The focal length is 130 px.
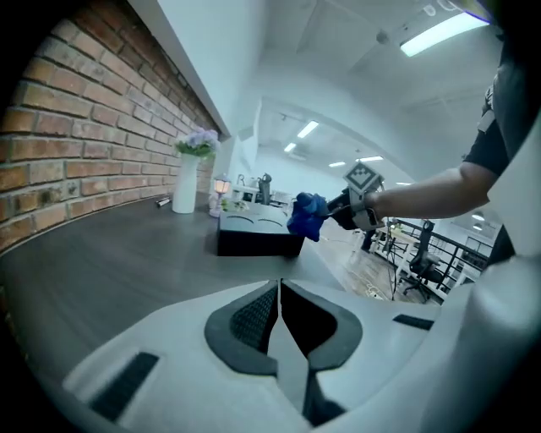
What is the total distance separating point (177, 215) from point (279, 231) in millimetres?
408

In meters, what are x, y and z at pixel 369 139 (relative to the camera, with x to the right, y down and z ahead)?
(1.645, -1.320, 1.695)

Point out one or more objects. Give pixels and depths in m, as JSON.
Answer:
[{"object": "box", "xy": [256, 235], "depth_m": 0.308}]

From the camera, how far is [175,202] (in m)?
0.449

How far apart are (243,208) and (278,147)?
4636 millimetres

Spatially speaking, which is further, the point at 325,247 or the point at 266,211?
the point at 325,247

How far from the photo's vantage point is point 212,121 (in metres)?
1.010

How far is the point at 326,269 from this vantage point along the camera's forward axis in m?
0.331

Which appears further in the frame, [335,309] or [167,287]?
[167,287]

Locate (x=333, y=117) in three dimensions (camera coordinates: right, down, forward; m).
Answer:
(0.886, -1.473, 1.524)

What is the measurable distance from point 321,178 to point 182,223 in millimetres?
5264

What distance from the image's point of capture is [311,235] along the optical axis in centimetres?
35.8

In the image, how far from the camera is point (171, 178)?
0.687 m

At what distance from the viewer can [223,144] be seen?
1407 millimetres

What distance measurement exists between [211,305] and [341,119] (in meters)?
2.400

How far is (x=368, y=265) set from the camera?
2108 mm

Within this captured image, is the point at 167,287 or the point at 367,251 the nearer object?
the point at 167,287

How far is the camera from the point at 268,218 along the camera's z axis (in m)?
0.456
